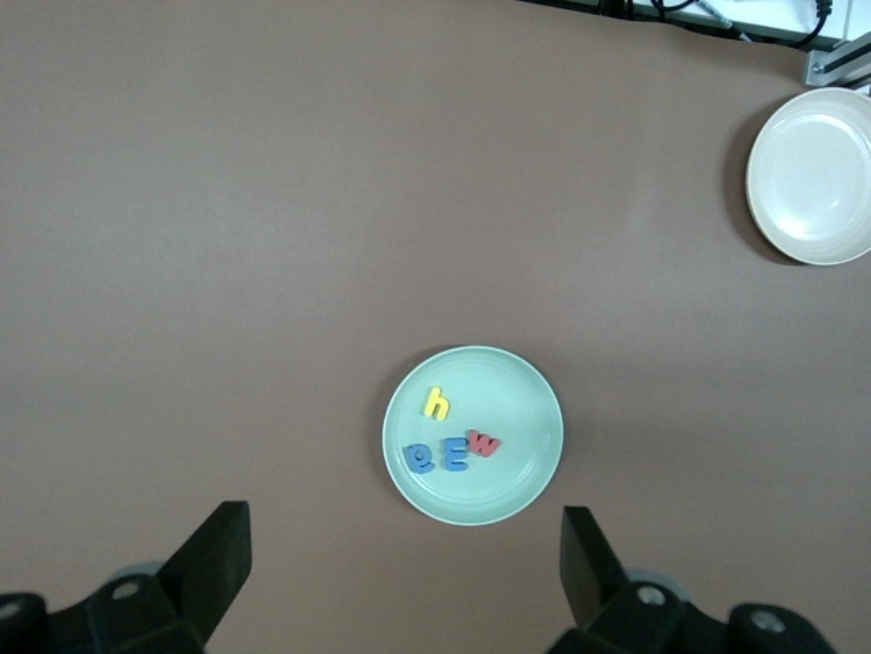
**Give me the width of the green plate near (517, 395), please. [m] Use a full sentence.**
The green plate near (517, 395) has a width of 0.200 metres.

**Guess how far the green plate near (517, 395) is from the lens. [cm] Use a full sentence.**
The distance from the camera to the green plate near (517, 395) is 59.6 centimetres.

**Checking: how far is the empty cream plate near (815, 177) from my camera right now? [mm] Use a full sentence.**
Seen from the camera, the empty cream plate near (815, 177) lies at a depth of 616 millimetres.

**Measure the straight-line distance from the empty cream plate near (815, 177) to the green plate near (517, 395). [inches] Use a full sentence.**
Going straight from the empty cream plate near (815, 177) to the green plate near (517, 395) covers 17.2 inches.

